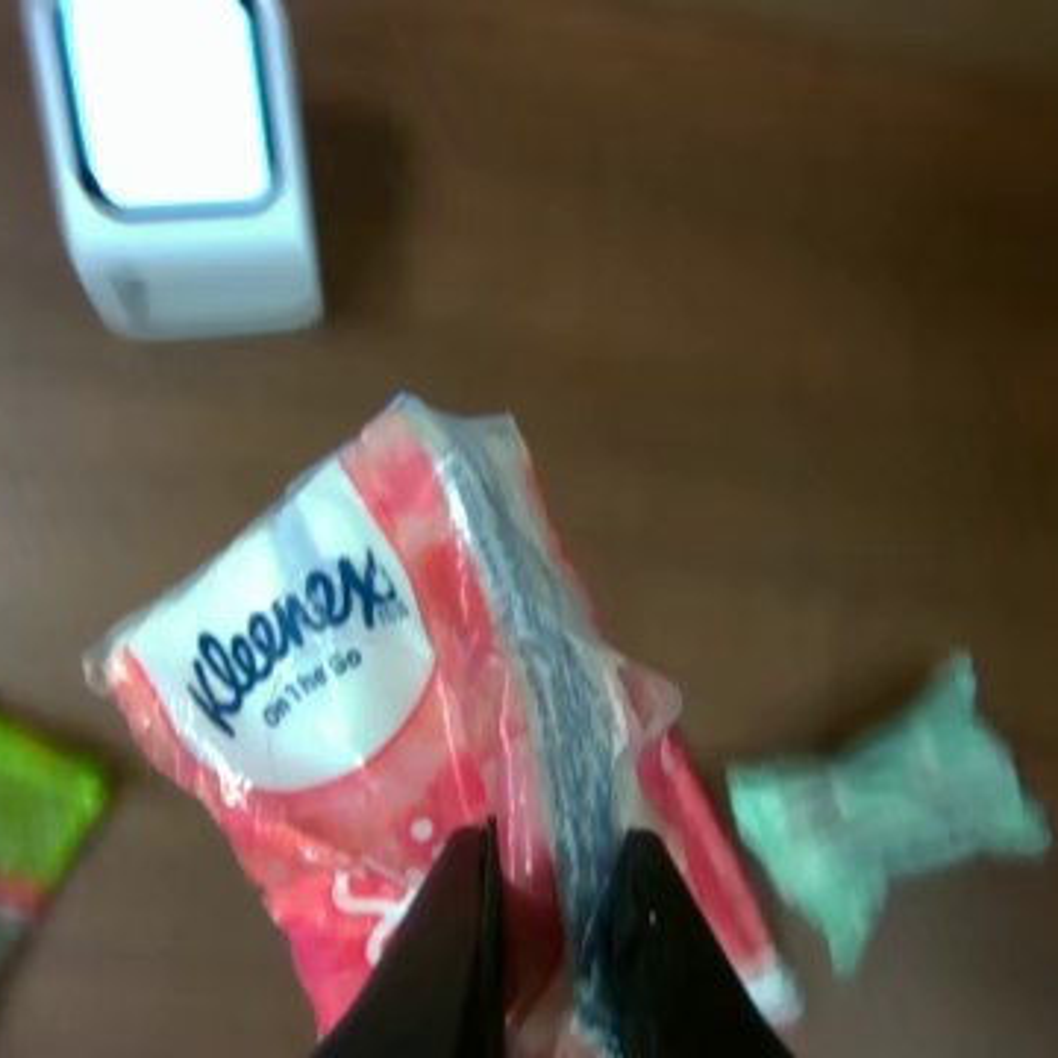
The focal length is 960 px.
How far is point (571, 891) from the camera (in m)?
0.087
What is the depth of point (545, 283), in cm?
44.2
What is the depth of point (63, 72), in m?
0.338
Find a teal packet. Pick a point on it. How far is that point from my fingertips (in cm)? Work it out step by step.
Where the fingertips would meet: at (561, 876), depth ≈ 9.5 cm
Teal packet: at (862, 818), depth ≈ 39.3 cm
Ahead = object depth − fingertip depth = 39.3 − 9.5 = 29.8 cm
Right of the fingertips ≈ 12.4 cm
Down from the fingertips ≈ 8.6 cm
Total distance = √(ahead² + right² + down²) = √(29.8² + 12.4² + 8.6²) = 33.4 cm
